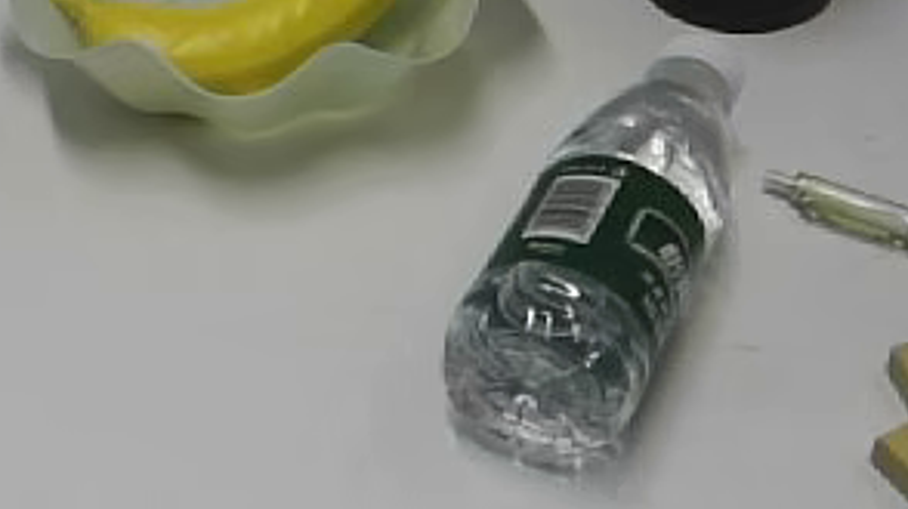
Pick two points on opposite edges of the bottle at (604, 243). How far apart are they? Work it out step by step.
Actual size ≈ 5.6 cm
Endpoints: (523, 205), (693, 286)
Size in the image = √((693 - 523)² + (286 - 205)²) = 188 px
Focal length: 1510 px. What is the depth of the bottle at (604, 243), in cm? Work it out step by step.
Distance from the camera = focal length · actual size / size in the image = 1510 · 5.6 / 188 = 45.0 cm
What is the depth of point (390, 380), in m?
0.48
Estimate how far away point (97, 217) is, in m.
0.54
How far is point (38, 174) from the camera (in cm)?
55.8
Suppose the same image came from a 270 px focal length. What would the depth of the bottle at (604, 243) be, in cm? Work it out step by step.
Distance from the camera = focal length · actual size / size in the image = 270 · 5.6 / 188 = 8.0 cm
